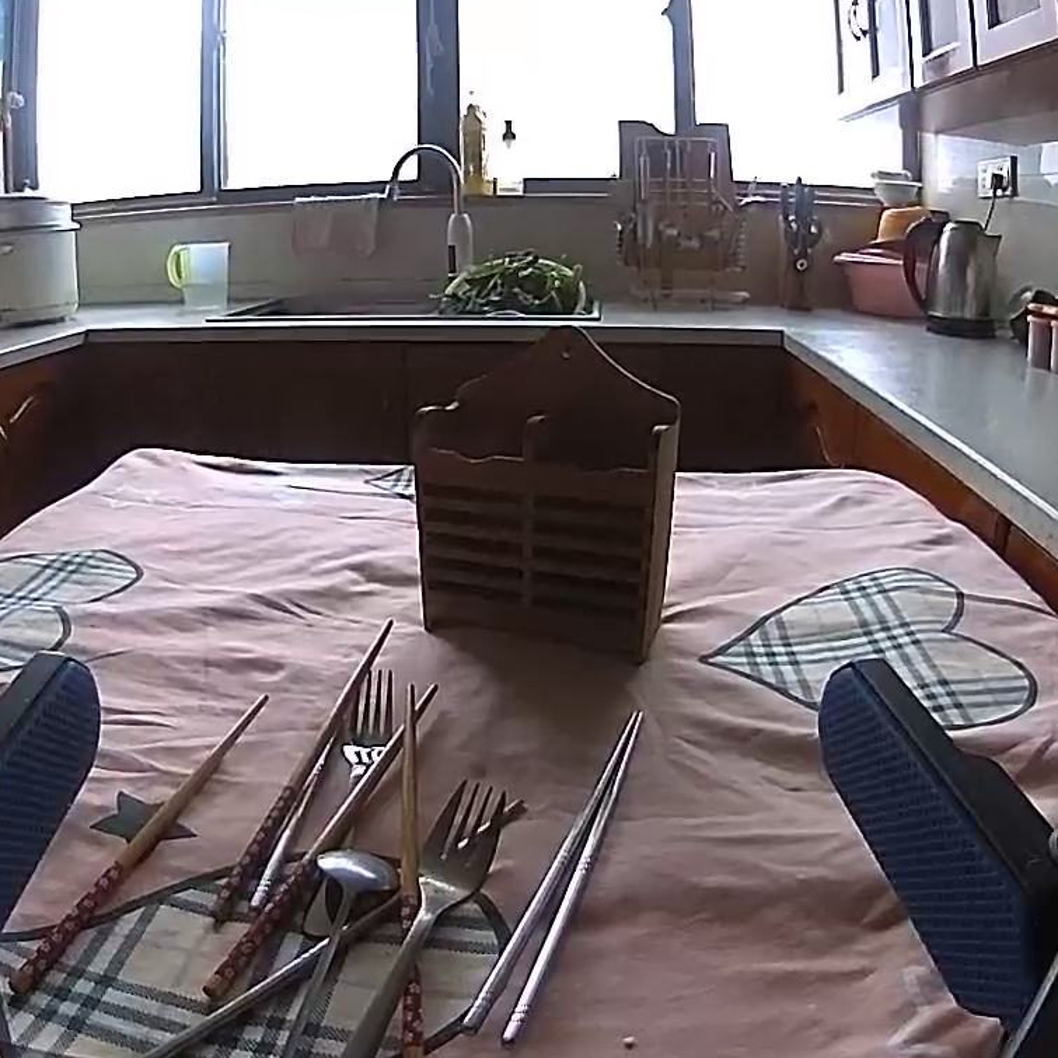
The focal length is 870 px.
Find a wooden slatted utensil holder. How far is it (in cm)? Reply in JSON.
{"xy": [550, 468], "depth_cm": 48.5}
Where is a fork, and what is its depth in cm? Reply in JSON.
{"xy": [464, 835], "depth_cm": 33.4}
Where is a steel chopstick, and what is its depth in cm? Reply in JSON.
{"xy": [573, 842], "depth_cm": 32.7}
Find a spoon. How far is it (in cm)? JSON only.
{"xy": [355, 873], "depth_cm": 30.6}
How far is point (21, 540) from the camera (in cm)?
65.3
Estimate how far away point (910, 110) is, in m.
2.04
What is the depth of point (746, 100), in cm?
215.3
